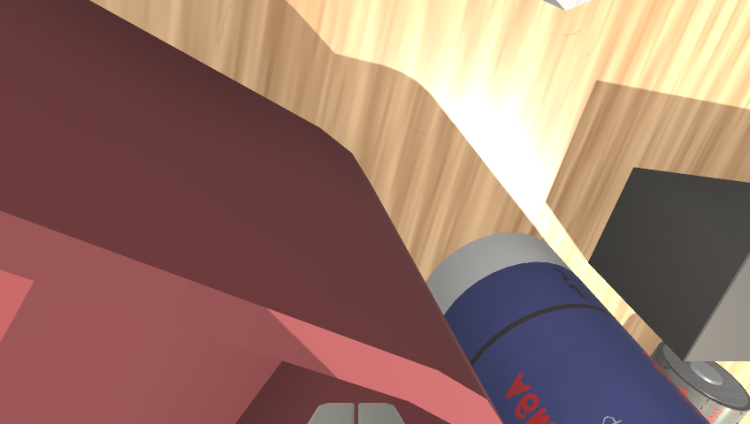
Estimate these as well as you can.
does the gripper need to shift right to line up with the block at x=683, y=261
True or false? true
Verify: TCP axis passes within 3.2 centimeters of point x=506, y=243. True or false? false
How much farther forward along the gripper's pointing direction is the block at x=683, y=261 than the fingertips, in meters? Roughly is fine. Roughly 0.05 meters ahead of the tips.
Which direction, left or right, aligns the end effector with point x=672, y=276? Right, judging by the image.
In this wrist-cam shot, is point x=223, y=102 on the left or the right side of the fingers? Left!
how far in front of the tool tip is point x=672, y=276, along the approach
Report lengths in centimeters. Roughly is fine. Estimated 5 centimeters.
